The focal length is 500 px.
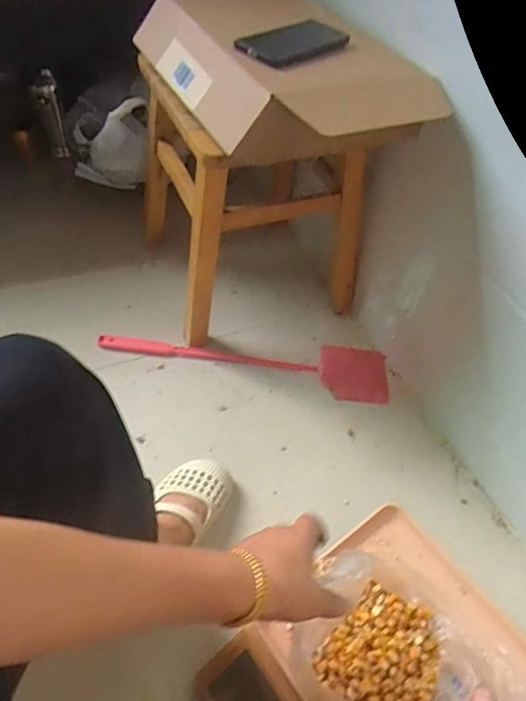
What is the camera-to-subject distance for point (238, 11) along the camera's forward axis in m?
0.868

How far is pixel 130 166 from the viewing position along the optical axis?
1.052 m

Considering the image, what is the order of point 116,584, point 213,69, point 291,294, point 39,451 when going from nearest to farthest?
point 116,584
point 39,451
point 213,69
point 291,294

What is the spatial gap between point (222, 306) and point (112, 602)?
754mm

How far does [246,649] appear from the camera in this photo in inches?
21.81

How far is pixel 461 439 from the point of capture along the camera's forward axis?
2.764 ft

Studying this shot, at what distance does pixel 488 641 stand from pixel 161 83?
0.829 meters

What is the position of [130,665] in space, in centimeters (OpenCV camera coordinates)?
(-16.0, 38.0, 59.9)

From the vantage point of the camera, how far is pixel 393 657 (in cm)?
50.6

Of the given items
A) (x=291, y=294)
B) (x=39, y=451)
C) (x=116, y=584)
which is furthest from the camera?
(x=291, y=294)

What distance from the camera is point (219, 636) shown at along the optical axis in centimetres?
61.3

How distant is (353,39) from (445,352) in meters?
0.534

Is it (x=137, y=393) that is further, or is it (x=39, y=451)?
(x=137, y=393)

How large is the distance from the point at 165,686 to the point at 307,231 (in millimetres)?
940

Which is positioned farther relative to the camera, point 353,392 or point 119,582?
point 353,392

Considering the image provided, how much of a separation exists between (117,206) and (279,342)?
59.1 cm

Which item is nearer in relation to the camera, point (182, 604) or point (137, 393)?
point (182, 604)

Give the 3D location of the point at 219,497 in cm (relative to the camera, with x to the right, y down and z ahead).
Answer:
(-6.3, 21.1, 71.3)

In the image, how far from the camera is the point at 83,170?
1134mm

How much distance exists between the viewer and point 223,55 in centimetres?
65.9

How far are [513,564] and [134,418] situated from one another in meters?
0.622

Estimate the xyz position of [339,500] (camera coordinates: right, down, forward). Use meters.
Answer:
(0.119, 0.232, 0.767)

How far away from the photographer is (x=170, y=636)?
0.614 meters
